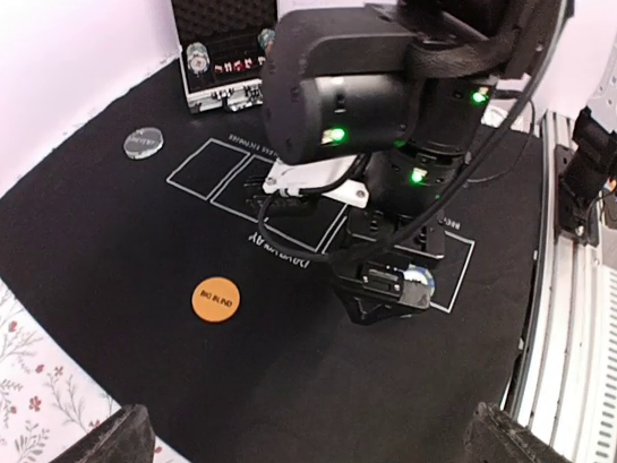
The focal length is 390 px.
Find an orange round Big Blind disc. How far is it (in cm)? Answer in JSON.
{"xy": [216, 300], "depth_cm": 37.6}
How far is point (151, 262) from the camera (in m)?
0.403
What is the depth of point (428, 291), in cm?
24.2
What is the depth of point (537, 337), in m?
0.348
